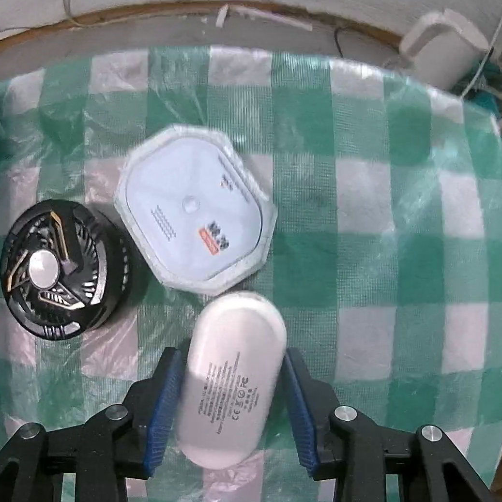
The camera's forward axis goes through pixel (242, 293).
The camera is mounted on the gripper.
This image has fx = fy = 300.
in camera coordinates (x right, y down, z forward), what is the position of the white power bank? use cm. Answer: (0.0, 3.7, 10.8)
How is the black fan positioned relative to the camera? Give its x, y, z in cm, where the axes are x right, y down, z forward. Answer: (-6.7, -0.5, 10.3)
